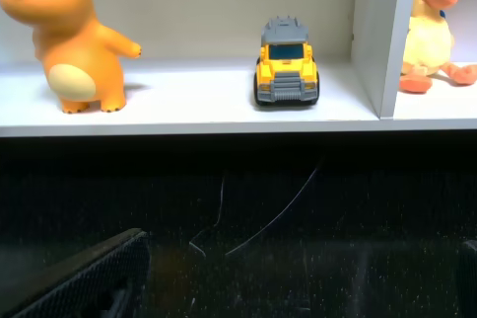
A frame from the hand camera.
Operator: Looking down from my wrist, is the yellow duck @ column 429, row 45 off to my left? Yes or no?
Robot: no
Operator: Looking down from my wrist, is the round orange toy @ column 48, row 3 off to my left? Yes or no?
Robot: yes
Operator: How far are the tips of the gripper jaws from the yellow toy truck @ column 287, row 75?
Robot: 21.9 cm
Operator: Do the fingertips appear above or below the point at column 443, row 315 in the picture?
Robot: above
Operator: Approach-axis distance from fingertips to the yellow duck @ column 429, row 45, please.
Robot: 29.4 cm
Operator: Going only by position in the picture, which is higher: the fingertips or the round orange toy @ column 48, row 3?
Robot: the round orange toy @ column 48, row 3
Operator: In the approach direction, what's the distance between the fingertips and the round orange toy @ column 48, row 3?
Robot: 19.3 cm
